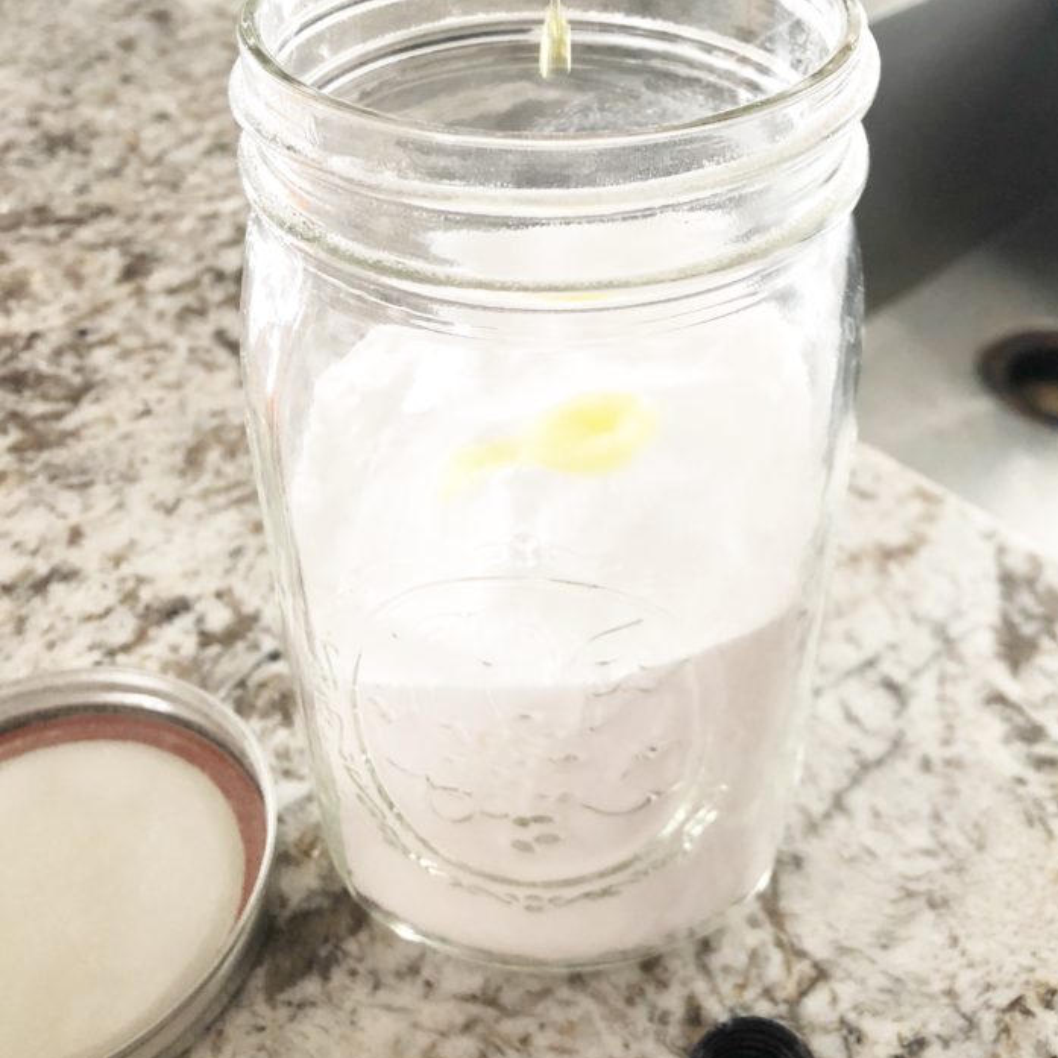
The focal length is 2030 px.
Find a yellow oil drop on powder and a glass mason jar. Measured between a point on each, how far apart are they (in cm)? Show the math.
Yellow oil drop on powder: at (563, 440), depth: about 27.2 cm
Glass mason jar: at (551, 413), depth: about 27.2 cm
Gap in the image plane: about 0.4 cm
Depth gap = 27.2 - 27.2 = 0.0 cm
Distance = sqrt(gap in the image plane^2 + depth gap^2) = sqrt(0.4^2 + 0.0^2) = 0.4 cm
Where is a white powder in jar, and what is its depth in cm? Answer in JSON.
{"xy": [562, 626], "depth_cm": 27.4}
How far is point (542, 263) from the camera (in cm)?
25.4
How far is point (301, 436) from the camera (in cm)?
28.4
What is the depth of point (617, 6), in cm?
32.2
